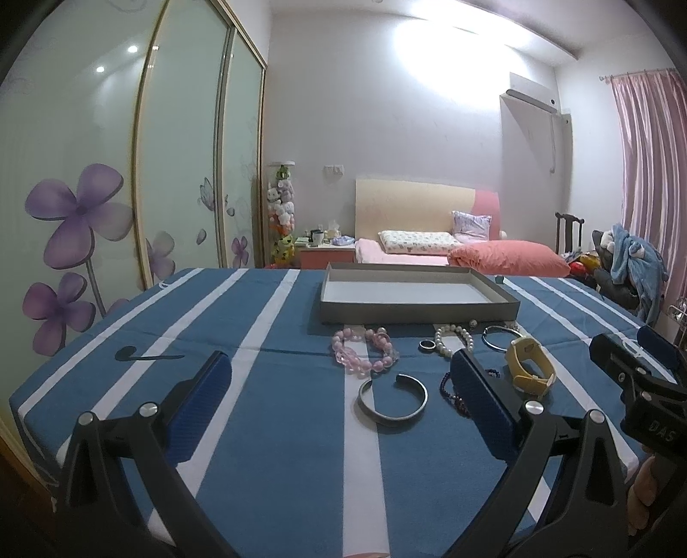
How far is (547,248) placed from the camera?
4.268ft

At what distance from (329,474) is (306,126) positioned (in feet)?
8.404

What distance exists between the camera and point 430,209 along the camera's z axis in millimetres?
2313

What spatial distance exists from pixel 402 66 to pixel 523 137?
4.979ft

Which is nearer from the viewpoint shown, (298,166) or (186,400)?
(186,400)

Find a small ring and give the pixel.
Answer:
(426,344)

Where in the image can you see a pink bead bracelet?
(363, 353)

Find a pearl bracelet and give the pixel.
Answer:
(453, 339)

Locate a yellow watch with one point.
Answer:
(529, 365)

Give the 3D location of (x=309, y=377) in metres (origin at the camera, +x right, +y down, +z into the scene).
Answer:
(-0.035, 0.102, 0.260)

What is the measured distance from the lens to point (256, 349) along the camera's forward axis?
0.303 m

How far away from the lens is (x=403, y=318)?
37.2 centimetres

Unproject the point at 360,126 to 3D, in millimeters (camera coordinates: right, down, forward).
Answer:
(155, -1424, 2152)

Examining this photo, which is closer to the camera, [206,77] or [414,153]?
[206,77]

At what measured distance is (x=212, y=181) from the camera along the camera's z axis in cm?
142.5

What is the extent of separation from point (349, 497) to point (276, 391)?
13.1 cm

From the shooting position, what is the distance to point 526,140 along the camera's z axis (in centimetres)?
211.4

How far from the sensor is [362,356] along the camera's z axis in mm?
302

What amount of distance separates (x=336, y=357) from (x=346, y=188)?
2.246 meters

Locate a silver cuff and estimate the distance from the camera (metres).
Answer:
(393, 400), 0.230 metres

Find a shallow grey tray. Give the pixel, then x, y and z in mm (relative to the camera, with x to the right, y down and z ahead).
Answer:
[417,310], at (106, 44, 368)

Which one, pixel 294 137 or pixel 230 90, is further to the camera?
pixel 294 137

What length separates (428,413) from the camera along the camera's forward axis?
21.1 cm
